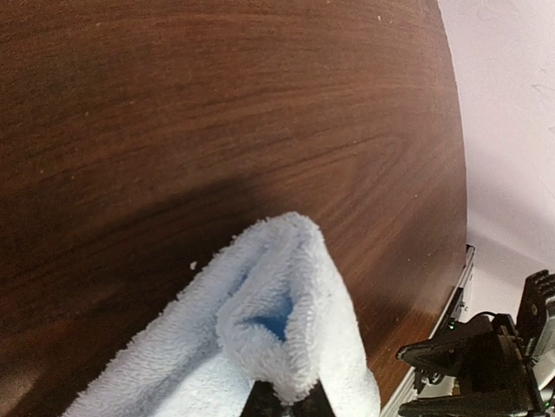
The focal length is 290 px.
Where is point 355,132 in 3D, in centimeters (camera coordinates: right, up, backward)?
(4.5, 5.3, -17.6)

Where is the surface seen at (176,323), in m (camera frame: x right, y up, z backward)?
(-0.038, -0.038, -0.094)

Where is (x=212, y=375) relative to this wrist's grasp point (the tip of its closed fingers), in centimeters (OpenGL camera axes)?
(-2.9, -0.8, -0.5)

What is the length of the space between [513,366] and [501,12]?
0.477m

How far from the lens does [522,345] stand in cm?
15.7

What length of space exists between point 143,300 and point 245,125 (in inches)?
3.18

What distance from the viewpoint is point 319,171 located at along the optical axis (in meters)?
0.154

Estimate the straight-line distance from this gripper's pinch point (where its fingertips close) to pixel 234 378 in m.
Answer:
0.025

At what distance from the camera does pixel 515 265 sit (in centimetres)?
46.7

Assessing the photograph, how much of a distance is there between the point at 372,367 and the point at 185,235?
0.214 m

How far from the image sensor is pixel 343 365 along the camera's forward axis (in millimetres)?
136

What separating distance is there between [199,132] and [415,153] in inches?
8.34

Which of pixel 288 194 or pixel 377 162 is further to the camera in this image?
pixel 377 162

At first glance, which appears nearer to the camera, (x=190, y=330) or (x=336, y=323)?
(x=190, y=330)

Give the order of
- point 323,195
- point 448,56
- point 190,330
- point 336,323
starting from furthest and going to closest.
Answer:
1. point 448,56
2. point 323,195
3. point 336,323
4. point 190,330

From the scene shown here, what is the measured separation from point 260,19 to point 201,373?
0.509 feet

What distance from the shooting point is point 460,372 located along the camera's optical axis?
200mm

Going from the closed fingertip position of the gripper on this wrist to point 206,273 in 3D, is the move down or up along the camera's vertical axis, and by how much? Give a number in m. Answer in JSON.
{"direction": "up", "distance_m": 0.032}

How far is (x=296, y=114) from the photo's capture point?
0.454 ft

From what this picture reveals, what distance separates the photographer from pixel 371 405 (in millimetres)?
166

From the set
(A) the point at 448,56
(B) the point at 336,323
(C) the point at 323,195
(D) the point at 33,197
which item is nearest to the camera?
(D) the point at 33,197

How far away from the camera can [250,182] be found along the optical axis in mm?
123

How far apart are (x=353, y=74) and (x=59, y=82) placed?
163 millimetres

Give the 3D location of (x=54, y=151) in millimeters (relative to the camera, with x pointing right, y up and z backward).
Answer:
(-71, 20, -69)

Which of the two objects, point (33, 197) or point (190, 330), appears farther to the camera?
point (190, 330)

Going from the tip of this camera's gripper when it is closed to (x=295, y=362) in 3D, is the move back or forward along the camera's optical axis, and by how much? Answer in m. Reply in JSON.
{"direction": "back", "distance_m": 0.020}

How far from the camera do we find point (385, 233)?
0.704 ft
